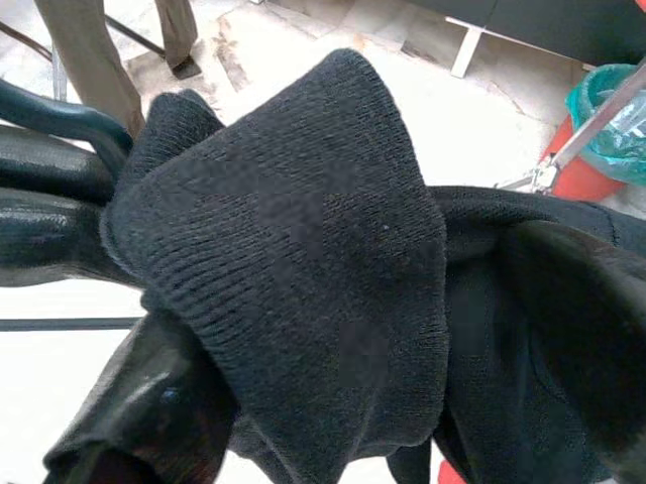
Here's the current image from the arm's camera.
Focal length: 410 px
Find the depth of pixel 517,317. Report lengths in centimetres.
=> 9.8 cm.
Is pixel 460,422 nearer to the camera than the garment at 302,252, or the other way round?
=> The garment at 302,252.
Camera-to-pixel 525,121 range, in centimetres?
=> 105.5 cm.
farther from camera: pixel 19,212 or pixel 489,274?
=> Pixel 489,274.
